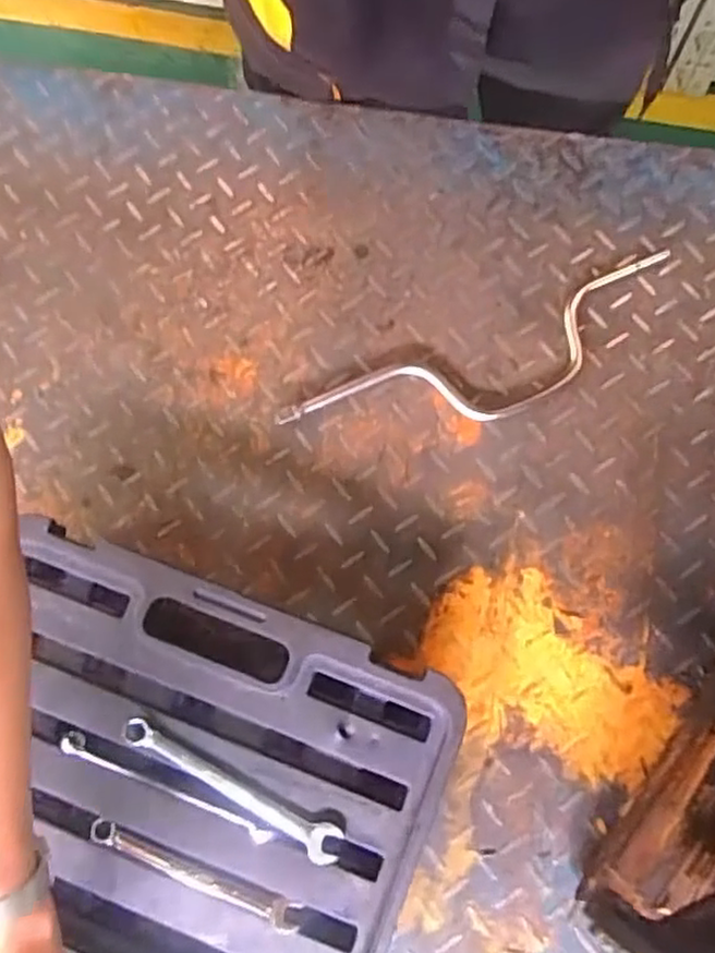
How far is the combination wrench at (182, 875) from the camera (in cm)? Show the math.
Opposite edges: (92, 824), (297, 923)
Physical size parallel to the image plane ≈ 16.6 cm
Size in the image = √((297 − 92)² + (923 − 824)²) = 228 px
Focal length ≈ 720 px
Depth = focal length × physical size / size in the image = 720 × 16.6 / 228 = 52.4 cm
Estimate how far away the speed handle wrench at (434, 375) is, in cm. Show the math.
Opposite edges: (278, 424), (668, 258)
Physical size parallel to the image plane ≈ 37.6 cm
Size in the image = √((668 − 278)² + (424 − 258)²) = 424 px
Depth = focal length × physical size / size in the image = 720 × 37.6 / 424 = 63.8 cm
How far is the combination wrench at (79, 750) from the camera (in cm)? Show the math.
Opposite edges: (61, 737), (269, 841)
Physical size parallel to the image plane ≈ 17.2 cm
Size in the image = √((269 − 61)² + (841 − 737)²) = 233 px
Depth = focal length × physical size / size in the image = 720 × 17.2 / 233 = 53.2 cm
